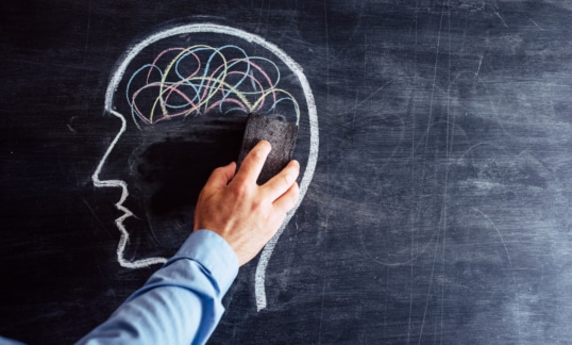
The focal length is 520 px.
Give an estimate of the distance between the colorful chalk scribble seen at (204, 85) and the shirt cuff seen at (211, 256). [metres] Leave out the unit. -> 0.314
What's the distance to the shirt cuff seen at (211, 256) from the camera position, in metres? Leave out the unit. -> 0.701
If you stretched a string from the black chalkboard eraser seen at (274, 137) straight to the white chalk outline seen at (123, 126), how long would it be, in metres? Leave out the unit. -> 0.252
